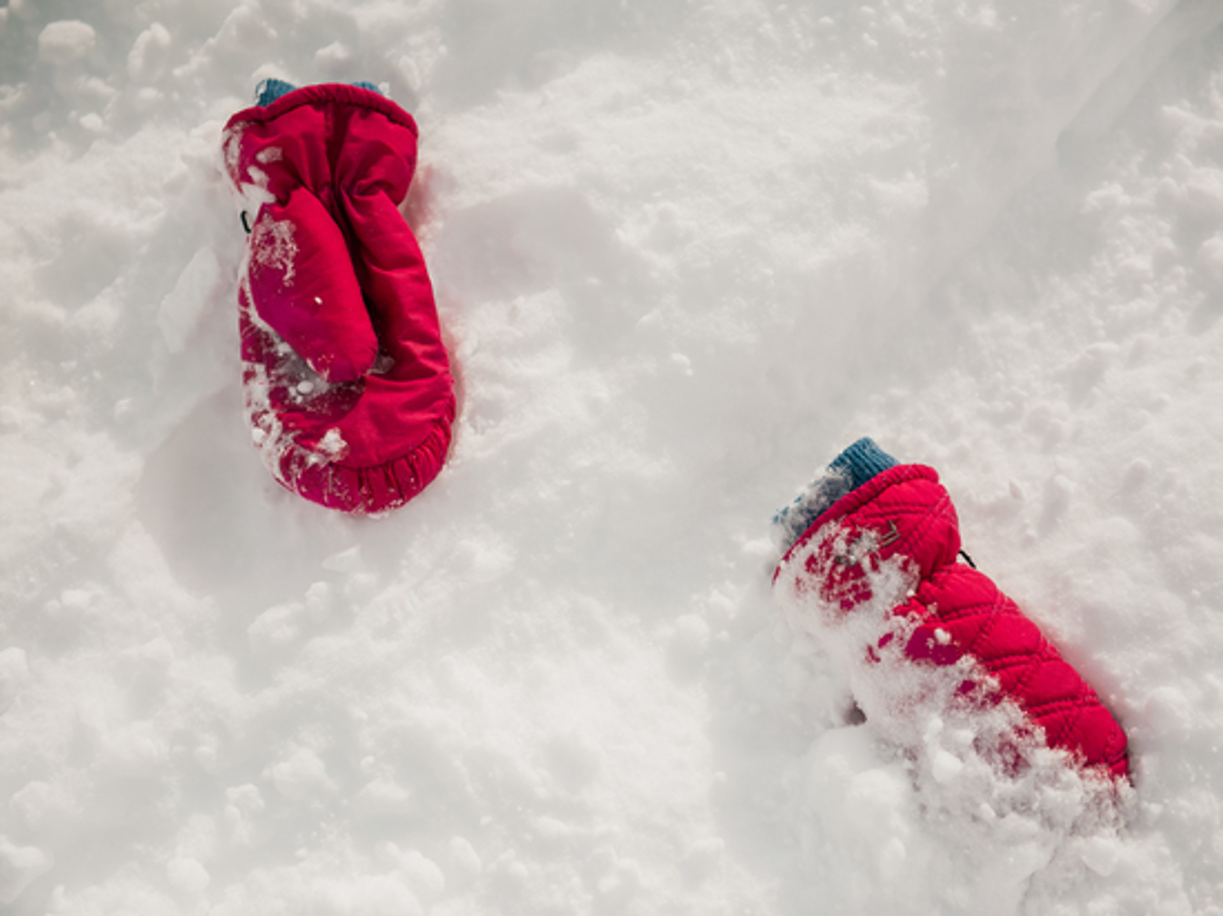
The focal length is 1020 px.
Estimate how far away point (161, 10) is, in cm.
62.2
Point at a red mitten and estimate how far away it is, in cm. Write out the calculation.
Pixel: (339, 299)
Endpoints: (312, 90), (365, 512)
Size in the image = √((365 − 312)² + (512 − 90)²) = 425 px
Actual size ≈ 23.5 cm
Distance from the camera = focal length × actual size / size in the image = 1020 × 23.5 / 425 = 56.4 cm
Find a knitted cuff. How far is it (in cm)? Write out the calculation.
Pixel: (287, 87)
Endpoints: (256, 92), (381, 90)
Size in the image = √((381 − 256)² + (92 − 90)²) = 125 px
Actual size ≈ 7.2 cm
Distance from the camera = focal length × actual size / size in the image = 1020 × 7.2 / 125 = 58.8 cm
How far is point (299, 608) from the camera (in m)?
0.567
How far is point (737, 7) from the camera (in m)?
0.607
